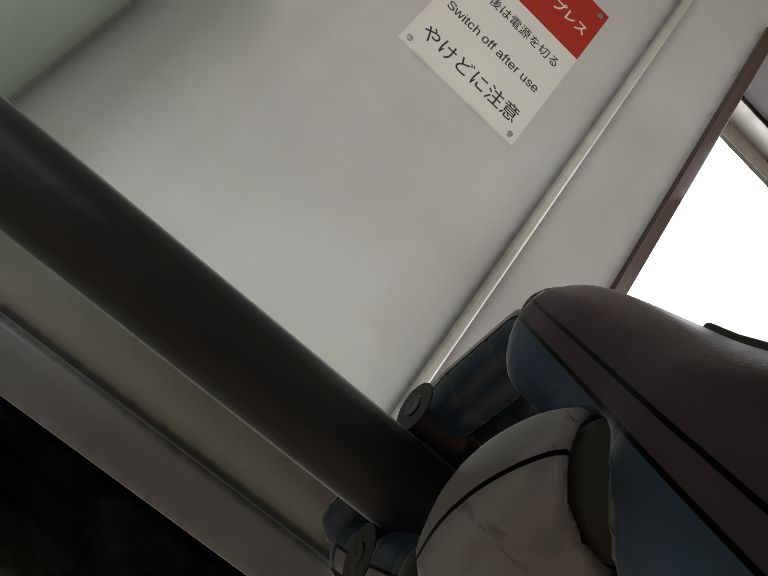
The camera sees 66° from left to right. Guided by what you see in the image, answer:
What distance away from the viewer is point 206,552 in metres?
0.417

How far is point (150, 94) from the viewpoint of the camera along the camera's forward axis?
65.2 centimetres

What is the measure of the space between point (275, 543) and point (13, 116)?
125 mm

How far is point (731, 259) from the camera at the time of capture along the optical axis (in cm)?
112.9

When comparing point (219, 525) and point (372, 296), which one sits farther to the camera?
point (372, 296)

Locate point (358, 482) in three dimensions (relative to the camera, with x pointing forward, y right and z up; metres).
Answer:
(0.117, -0.005, -0.039)

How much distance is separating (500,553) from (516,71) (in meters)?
0.843

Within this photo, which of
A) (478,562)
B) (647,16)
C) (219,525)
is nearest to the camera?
(478,562)

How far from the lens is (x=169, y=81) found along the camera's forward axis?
2.171 ft

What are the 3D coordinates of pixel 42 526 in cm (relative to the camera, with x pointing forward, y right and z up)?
(24.0, -14.0, -9.8)

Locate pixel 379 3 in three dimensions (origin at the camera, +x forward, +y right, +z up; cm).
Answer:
(77.2, -0.6, 37.5)

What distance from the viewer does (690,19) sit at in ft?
3.175

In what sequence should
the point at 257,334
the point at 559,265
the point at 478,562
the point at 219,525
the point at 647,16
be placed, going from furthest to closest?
the point at 647,16
the point at 559,265
the point at 219,525
the point at 257,334
the point at 478,562

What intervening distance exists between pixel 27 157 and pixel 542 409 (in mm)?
100

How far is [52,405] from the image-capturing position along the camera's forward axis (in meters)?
0.153

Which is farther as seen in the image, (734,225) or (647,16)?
(734,225)

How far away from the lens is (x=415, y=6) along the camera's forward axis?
0.790 meters

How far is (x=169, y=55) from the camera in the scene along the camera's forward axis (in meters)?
0.667

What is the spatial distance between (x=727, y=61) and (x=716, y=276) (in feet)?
1.258

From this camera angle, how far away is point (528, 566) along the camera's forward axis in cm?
7.4

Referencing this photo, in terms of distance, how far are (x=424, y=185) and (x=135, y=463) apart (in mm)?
630

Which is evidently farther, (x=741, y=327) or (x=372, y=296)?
(x=741, y=327)
